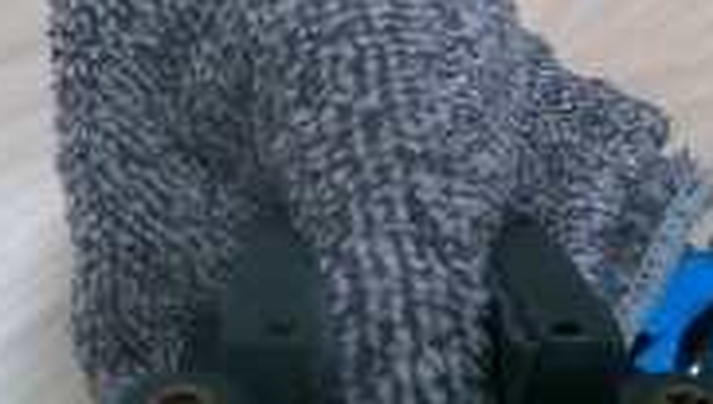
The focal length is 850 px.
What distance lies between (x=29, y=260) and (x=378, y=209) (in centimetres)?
12.4

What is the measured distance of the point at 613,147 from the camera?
0.118 metres

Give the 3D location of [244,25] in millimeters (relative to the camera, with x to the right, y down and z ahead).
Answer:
(-13, -21, 100)

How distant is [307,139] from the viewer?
8.9 cm

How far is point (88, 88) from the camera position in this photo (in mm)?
107

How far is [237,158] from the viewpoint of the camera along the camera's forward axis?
10.1 centimetres

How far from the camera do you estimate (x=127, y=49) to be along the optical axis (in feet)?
0.349

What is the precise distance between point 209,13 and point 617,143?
0.058 m

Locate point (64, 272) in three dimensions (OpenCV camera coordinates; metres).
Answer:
(-0.065, 0.016, 0.184)

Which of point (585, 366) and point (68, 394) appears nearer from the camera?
point (585, 366)

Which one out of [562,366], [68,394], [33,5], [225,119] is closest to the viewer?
[562,366]

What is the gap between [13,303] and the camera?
0.581ft

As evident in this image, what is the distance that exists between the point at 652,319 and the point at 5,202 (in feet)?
0.449

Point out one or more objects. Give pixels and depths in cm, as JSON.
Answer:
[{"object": "cloth", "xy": [338, 119], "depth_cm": 8.9}]

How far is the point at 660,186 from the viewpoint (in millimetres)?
118

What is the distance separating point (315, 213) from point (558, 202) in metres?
0.040

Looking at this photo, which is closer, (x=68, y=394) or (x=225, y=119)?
(x=225, y=119)

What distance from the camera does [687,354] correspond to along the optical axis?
15.8cm
